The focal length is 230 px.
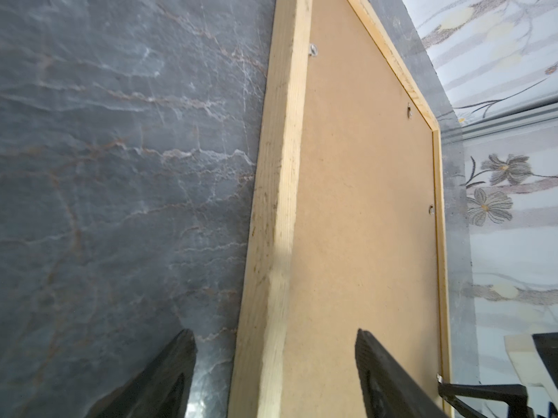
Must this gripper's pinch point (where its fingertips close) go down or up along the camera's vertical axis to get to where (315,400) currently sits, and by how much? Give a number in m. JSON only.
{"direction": "down", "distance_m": 0.055}

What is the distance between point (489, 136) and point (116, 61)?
0.915 meters

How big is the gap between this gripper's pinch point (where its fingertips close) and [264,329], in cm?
0.9

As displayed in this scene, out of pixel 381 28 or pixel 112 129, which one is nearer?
pixel 112 129

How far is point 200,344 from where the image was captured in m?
0.101

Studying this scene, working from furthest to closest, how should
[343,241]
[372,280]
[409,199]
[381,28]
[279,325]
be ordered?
[409,199]
[381,28]
[372,280]
[343,241]
[279,325]

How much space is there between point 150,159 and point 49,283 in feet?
0.164

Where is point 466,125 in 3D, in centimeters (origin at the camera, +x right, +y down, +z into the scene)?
(55.8, -23.3, 71.2)

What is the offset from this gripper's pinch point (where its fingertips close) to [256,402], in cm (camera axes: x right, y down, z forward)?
(-0.5, 2.5, 0.2)

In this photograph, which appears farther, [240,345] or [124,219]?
[240,345]

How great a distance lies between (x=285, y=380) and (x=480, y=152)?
0.858 m

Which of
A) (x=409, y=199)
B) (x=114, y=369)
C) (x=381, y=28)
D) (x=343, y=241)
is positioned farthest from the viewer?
(x=409, y=199)

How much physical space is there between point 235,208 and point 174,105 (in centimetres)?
5.2

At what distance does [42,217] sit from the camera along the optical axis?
0.069 m

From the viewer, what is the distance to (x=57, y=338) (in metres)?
0.069

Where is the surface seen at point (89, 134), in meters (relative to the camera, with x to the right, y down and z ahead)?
(-0.066, -0.024, 0.078)

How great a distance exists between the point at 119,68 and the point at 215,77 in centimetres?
4.3

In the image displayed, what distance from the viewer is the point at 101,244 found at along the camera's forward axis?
7.9cm

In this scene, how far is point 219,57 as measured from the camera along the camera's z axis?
11.8 cm

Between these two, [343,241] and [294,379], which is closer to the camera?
[294,379]

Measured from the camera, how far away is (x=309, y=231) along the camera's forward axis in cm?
14.7

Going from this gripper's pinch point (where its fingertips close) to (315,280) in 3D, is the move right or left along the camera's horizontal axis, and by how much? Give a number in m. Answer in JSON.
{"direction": "right", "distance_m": 0.027}

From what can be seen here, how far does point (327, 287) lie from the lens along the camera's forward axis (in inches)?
6.15

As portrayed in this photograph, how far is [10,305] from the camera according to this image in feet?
0.207

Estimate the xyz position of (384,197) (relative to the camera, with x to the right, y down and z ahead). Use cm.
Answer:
(10.3, -1.1, 23.4)

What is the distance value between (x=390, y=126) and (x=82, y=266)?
28.2cm

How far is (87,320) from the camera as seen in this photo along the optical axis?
0.245 ft
